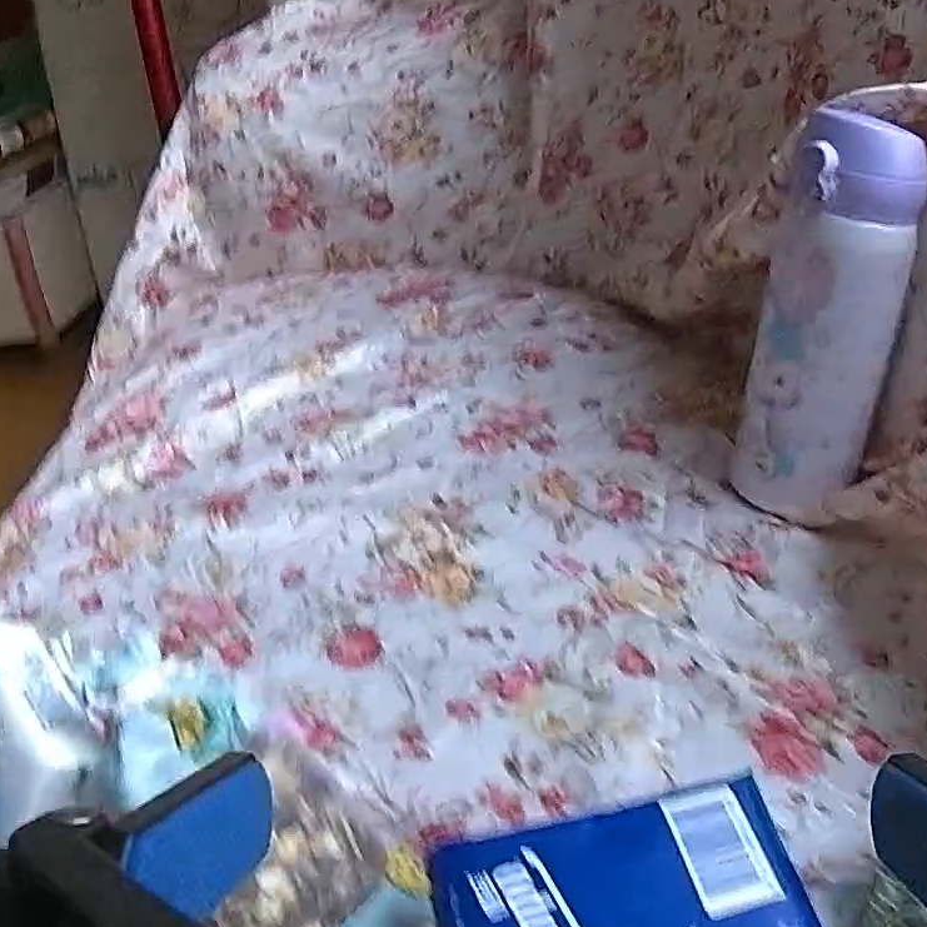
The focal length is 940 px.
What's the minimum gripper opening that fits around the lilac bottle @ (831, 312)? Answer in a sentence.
I'd put it at 6.3 centimetres.
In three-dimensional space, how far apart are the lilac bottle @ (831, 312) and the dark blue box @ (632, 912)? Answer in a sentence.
They're about 27.4 centimetres apart.
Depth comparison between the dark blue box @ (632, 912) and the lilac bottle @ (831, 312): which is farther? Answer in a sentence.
The lilac bottle is the more distant one.
